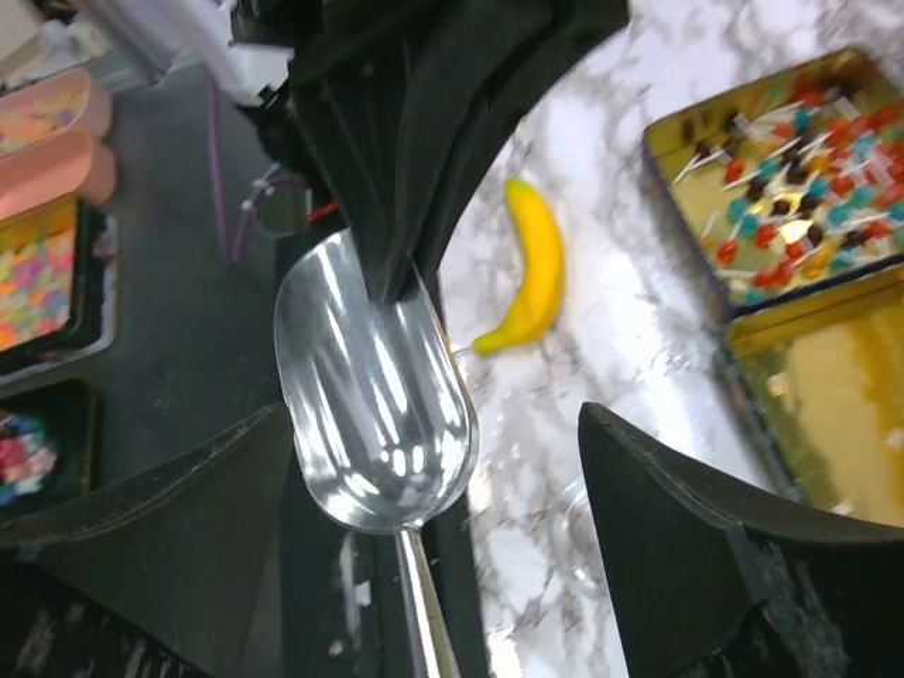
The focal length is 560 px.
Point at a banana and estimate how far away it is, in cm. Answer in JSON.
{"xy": [531, 314], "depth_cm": 43.0}
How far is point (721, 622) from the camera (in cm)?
6.7
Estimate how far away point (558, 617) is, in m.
0.381
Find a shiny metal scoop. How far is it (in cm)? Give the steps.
Pixel: (375, 394)
Edge pixels: (310, 488), (477, 423)
Size in the image = sqrt((477 - 310)^2 + (488 - 423)^2) = 179 px
Physical size ≈ 5.7 cm
Depth = focal length * physical size / size in the image = 560 * 5.7 / 179 = 17.8 cm
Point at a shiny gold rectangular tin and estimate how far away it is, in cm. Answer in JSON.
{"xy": [670, 140], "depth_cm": 44.7}
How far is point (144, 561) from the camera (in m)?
0.076
